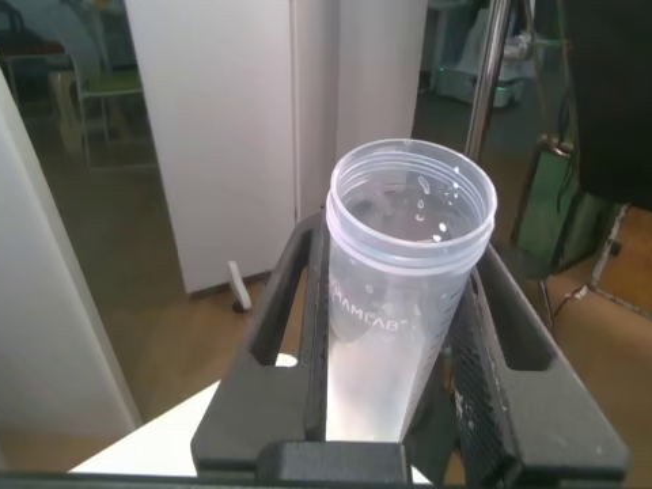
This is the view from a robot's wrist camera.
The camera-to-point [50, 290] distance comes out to 0.8 m.
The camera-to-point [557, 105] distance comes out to 1.3 m.
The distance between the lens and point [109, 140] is 2.6 m.
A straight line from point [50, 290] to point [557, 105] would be 1.4 m long.
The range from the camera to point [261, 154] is 1.3 m.
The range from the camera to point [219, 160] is 1.3 m.
